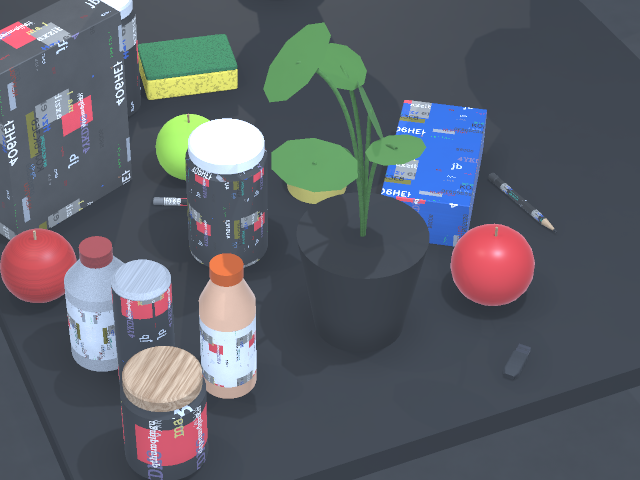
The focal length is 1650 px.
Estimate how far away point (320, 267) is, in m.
1.493
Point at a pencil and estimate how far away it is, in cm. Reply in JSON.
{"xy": [520, 201], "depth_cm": 173.5}
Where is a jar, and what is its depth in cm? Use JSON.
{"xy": [164, 413], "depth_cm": 138.6}
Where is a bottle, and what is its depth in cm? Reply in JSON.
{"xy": [228, 329], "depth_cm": 146.3}
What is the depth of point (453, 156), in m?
1.713
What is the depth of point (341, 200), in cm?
156.7
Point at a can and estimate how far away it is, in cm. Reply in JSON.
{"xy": [141, 308], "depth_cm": 143.5}
